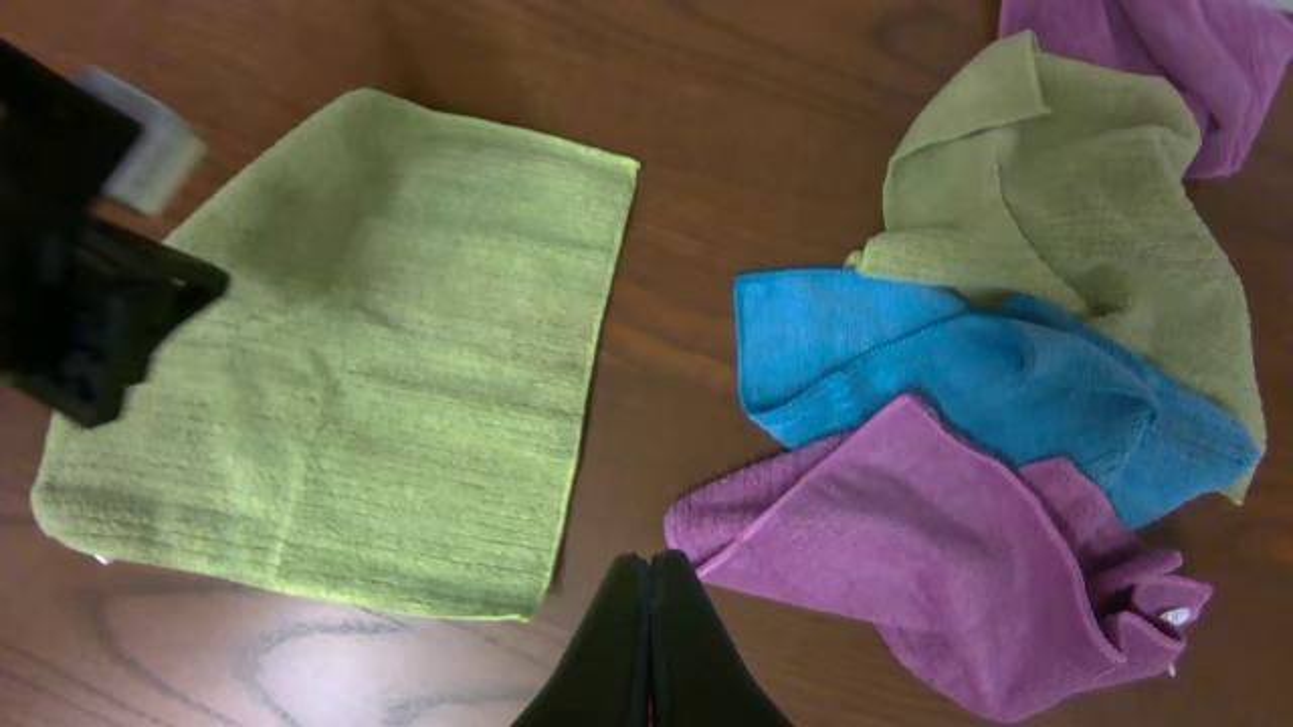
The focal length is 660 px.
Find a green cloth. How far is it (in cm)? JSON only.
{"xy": [1039, 209], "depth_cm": 35.6}
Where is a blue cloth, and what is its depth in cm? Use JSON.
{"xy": [855, 340], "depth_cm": 38.4}
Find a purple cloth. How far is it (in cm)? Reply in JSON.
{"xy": [1215, 43], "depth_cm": 37.6}
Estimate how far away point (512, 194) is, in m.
0.407
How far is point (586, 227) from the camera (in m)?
0.405
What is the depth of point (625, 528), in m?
0.380
